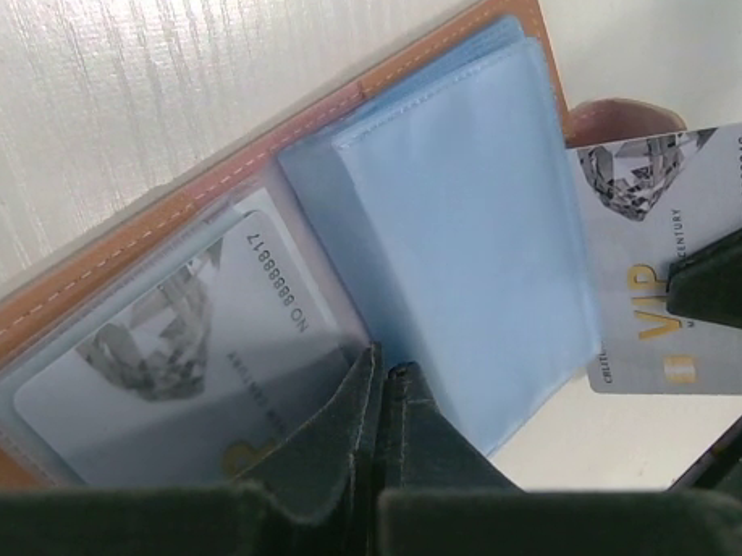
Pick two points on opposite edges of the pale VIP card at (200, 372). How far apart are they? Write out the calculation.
Real size ~ 5.4 cm
Endpoints: (78, 474), (313, 279)
Apparent size = sqrt((313 - 78)**2 + (474 - 279)**2) = 305 px
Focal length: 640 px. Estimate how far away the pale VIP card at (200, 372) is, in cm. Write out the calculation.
Distance from the camera = focal length * real size / apparent size = 640 * 5.4 / 305 = 11.3 cm
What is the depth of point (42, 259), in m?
0.103
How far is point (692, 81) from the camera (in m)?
0.221
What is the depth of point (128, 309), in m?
0.104
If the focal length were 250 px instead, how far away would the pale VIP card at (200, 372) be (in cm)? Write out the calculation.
Distance from the camera = focal length * real size / apparent size = 250 * 5.4 / 305 = 4.4 cm
